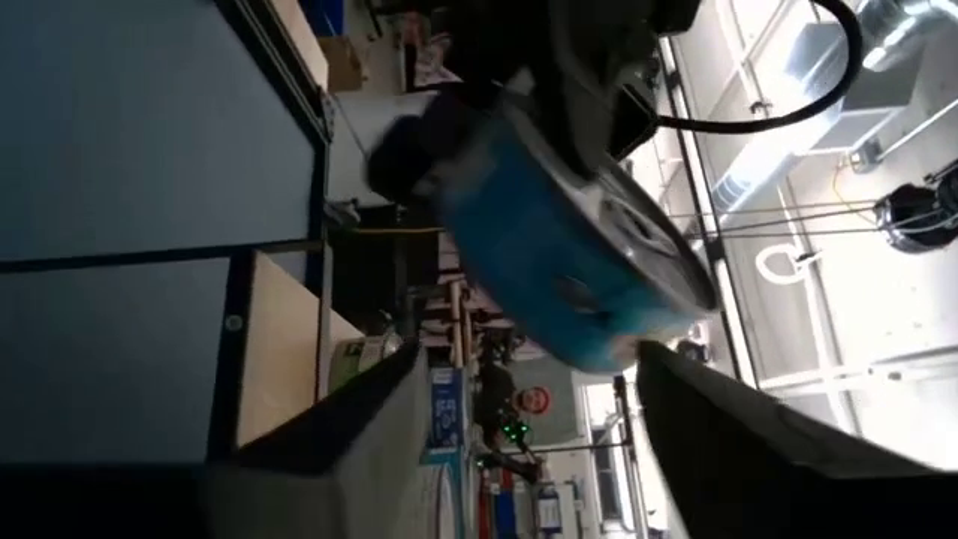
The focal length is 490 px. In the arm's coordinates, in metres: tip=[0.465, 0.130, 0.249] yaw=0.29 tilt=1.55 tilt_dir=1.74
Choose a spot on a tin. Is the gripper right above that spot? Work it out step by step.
Tin: at (577, 246)
Going straight down, the gripper lands: left of the image
Error right in the image ~ -0.012 m (measured parallel to the ground, though from here the point appears right of the landing spot)
Error up in the image ~ 0.026 m
Image right, in the arm's axes = (cos(yaw), sin(yaw)) = (cos(0.29), sin(0.29)) = (0.958, 0.286)
Image up, in the arm's axes = (-sin(yaw), cos(yaw)) = (-0.286, 0.958)
Move = error right * image right + error up * image up = -0.012 * (0.958, 0.286) + 0.026 * (-0.286, 0.958) = (-0.019, 0.021) m
Goal = tip + move = (0.465, 0.130) + (-0.019, 0.021) = (0.446, 0.151) m
Length of the move = sqrt((-0.019)**2 + 0.021**2) = 0.028 m
Lined up (within 0.02 m)? 0.028 >= 0.02, so no
